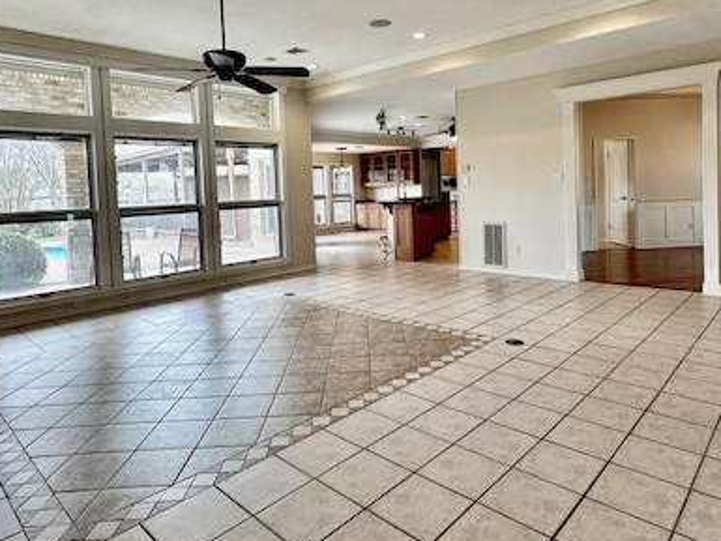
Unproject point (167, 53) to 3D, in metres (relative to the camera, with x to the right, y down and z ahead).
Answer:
(-2.27, -2.60, 5.64)

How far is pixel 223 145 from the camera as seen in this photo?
261 inches

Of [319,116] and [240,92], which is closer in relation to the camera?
[240,92]

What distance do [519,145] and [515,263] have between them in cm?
158

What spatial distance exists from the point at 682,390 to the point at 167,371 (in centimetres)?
334

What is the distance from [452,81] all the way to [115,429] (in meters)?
5.41

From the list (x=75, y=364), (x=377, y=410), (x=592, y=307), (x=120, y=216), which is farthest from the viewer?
(x=120, y=216)

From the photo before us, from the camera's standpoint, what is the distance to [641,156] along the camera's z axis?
785 cm

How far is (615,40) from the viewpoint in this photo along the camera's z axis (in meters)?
4.51

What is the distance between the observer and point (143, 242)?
606 centimetres

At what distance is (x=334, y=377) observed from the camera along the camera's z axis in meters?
3.47

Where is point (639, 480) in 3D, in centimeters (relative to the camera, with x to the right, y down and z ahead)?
(116, 85, 216)

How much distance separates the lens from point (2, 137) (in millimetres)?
4942

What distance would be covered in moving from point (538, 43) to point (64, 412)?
5009 mm

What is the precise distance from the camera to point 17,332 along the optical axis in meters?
5.00

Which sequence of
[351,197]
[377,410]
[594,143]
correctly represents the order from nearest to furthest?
[377,410]
[594,143]
[351,197]

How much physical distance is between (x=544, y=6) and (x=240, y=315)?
419 cm

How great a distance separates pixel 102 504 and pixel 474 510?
1522mm

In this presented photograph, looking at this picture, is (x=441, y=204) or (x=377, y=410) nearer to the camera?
(x=377, y=410)

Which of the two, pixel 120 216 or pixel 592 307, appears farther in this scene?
pixel 120 216

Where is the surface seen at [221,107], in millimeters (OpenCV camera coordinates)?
(-1863, -2239, 6524)

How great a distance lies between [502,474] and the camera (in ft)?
7.40

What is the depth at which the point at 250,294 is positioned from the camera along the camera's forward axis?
626 cm
